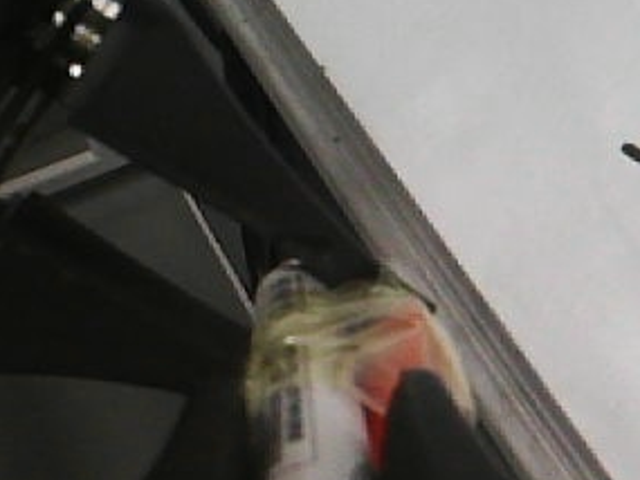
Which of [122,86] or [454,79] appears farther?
[454,79]

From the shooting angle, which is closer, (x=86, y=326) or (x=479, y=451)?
(x=479, y=451)

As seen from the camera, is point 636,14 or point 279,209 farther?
point 636,14

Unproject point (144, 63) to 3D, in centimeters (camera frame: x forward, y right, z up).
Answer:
(16.1, -2.6, 2.6)

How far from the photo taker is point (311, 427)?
114mm

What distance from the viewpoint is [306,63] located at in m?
0.353

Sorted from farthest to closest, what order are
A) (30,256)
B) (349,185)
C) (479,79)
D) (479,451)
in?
(349,185), (479,79), (30,256), (479,451)

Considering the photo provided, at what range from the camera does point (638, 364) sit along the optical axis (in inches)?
10.63

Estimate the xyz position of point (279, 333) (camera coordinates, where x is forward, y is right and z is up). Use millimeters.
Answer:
(145, -5, -12)

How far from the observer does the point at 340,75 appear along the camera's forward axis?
0.344 m

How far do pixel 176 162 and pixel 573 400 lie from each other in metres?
0.153

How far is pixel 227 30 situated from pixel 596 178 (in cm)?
14.8

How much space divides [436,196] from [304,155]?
0.176ft

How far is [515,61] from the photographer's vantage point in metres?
0.299

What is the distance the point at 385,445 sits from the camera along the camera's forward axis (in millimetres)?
103

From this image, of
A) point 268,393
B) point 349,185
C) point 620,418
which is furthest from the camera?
point 349,185

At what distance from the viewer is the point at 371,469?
10.7 cm

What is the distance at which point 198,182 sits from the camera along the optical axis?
16.8 cm

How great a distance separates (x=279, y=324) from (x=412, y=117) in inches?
7.18

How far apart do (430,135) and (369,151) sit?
0.074ft

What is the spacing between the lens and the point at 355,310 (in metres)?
0.156

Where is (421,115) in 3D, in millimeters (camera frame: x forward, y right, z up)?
(320, 30, 37)

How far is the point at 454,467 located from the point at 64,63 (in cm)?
9.3
